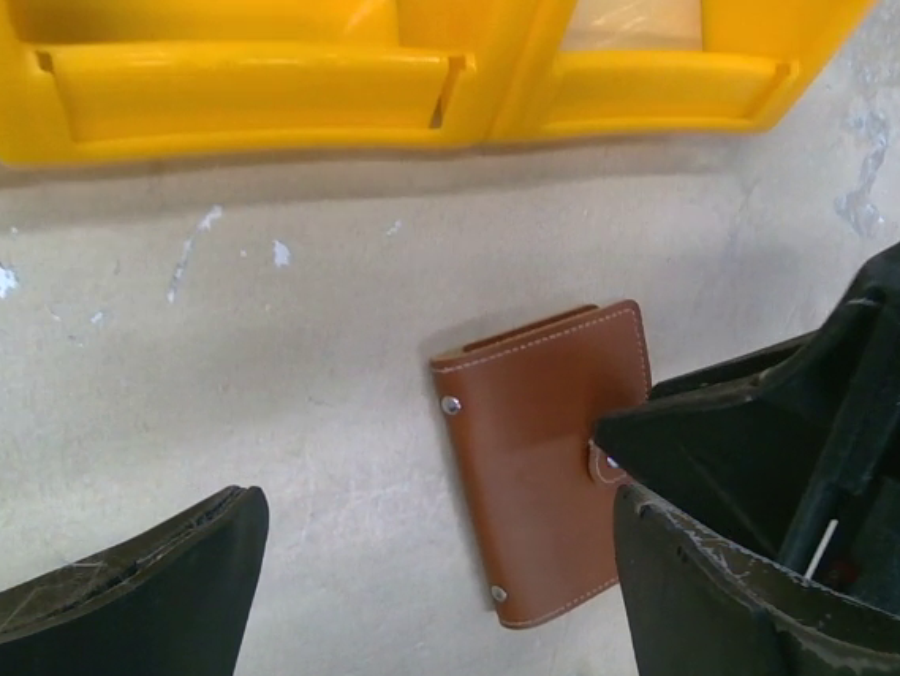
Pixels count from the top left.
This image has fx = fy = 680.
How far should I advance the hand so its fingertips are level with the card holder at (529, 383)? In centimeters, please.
roughly 7.7 centimeters
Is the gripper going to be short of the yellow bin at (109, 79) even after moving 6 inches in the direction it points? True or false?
false
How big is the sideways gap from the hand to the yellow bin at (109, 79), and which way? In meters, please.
0.068 meters left
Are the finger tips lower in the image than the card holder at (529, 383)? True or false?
true
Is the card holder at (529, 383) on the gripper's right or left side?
right
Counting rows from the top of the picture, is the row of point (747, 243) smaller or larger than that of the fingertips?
smaller
